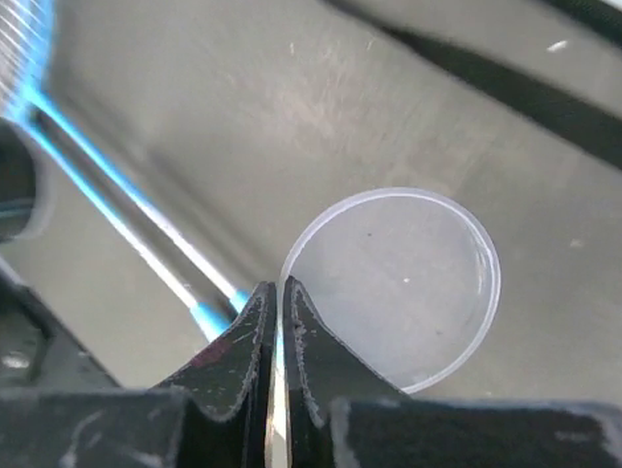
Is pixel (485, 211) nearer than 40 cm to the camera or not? yes
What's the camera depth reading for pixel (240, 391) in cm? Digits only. 7.6
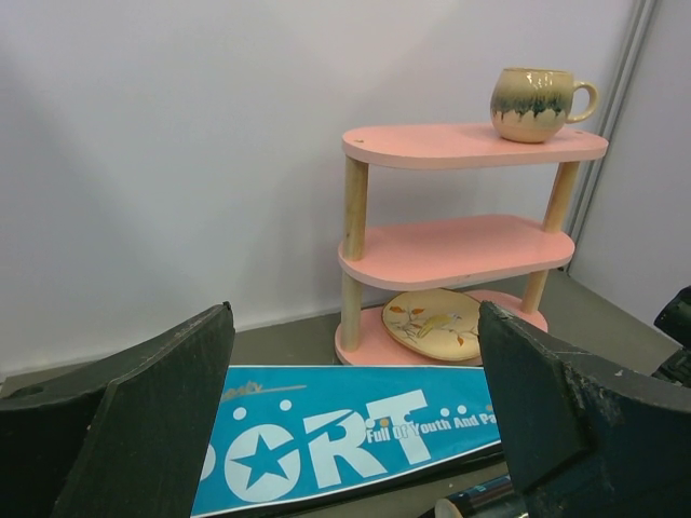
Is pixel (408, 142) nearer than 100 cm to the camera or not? yes
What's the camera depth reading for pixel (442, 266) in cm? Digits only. 60.1
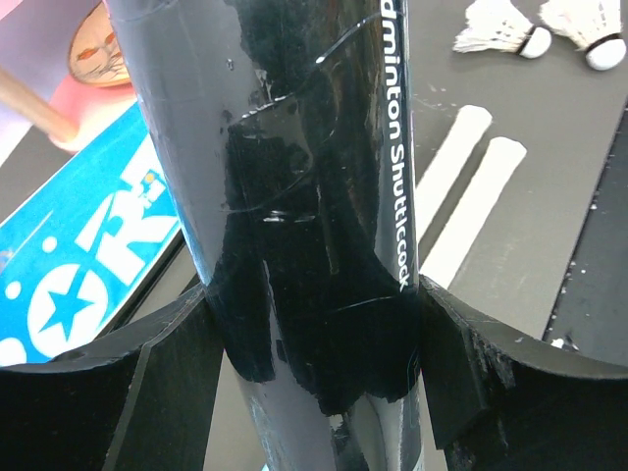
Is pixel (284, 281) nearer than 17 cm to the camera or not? yes
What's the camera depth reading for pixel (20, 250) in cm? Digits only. 43.8
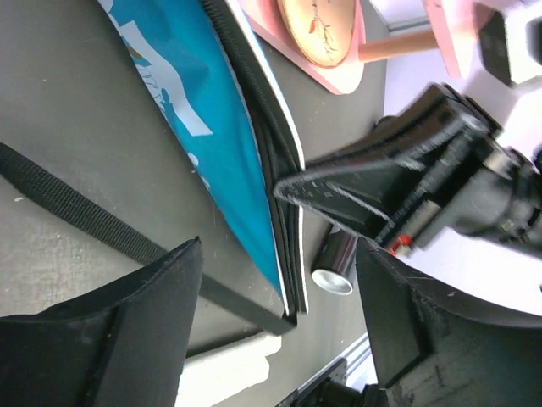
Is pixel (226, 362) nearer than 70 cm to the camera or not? yes
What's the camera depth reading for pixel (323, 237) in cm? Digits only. 55.0
